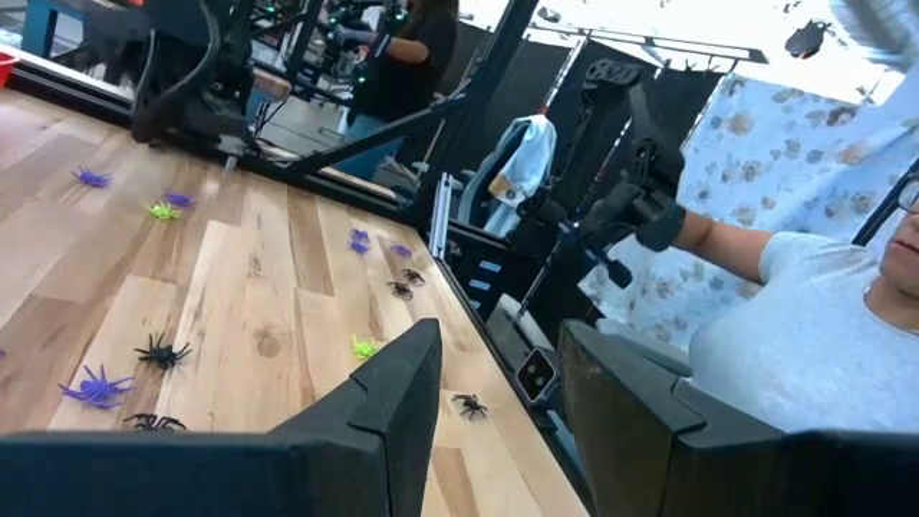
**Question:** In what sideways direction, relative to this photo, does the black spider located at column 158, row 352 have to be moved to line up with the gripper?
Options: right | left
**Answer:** right

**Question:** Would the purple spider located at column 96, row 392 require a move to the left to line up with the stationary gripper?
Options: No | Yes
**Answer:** No

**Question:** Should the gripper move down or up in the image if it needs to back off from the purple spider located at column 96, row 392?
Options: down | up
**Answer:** up

